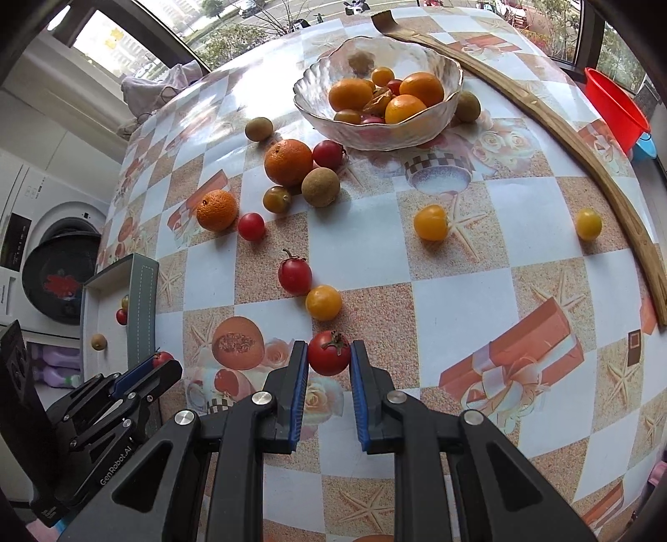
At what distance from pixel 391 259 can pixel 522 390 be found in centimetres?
11.9

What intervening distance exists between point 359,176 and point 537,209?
0.132 meters

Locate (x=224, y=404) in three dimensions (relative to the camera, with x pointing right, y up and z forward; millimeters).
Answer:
(-83, -96, 178)

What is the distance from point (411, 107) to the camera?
0.135 meters

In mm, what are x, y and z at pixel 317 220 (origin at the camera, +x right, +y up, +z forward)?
(-7, 46, 181)

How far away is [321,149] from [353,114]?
1.54 inches

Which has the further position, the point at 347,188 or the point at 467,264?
the point at 347,188

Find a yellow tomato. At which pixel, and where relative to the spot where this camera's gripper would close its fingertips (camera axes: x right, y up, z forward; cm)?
(323,302), offset (-0.3, 2.6, 2.0)

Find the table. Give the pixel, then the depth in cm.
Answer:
[521, 259], 12.6 cm

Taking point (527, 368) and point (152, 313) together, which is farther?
point (152, 313)

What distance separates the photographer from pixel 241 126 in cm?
24.2

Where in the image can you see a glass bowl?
[309,104]

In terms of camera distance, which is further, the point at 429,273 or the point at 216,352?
the point at 216,352

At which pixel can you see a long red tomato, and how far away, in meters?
(295,274), 0.157 meters

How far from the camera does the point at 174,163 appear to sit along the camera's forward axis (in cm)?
28.1

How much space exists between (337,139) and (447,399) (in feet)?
0.594

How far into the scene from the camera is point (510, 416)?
10.9 cm

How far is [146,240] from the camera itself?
26.6 centimetres

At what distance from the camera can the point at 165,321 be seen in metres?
0.221

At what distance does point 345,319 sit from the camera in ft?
0.523

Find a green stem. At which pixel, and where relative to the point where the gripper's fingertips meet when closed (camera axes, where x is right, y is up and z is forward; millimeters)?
(337, 339), offset (4, 12, -15)

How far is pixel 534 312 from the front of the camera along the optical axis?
11.7cm
